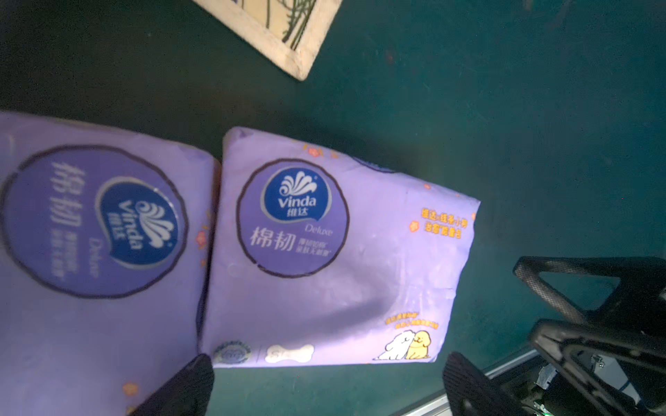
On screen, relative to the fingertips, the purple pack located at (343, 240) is higher.
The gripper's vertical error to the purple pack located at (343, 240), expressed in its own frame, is 3.4cm up.
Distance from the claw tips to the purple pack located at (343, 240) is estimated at 4.1cm.
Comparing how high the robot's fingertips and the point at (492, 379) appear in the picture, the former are higher.
